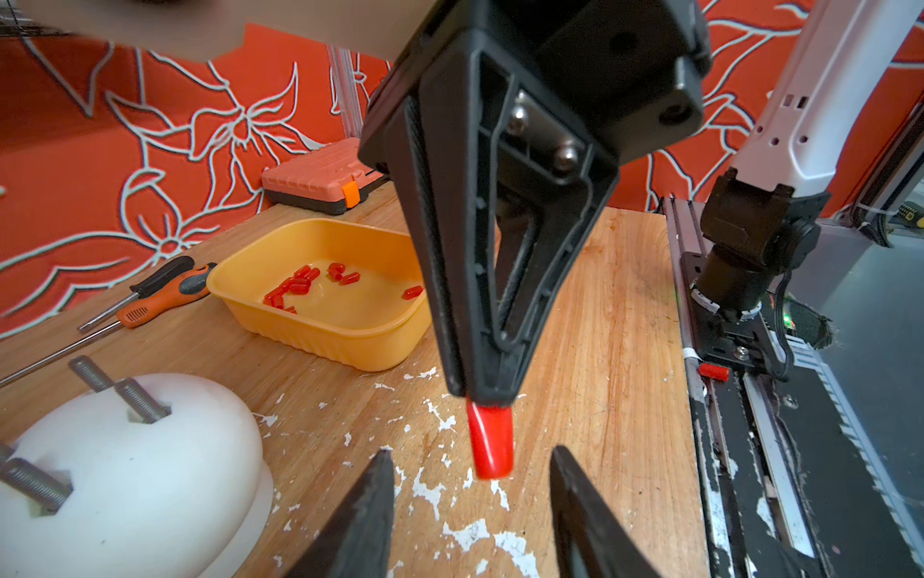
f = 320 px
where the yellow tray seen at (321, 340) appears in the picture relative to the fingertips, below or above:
above
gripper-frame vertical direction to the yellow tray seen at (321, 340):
down
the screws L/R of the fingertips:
left
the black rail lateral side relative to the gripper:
right
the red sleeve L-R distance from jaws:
6 mm right
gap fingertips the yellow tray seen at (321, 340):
257 mm
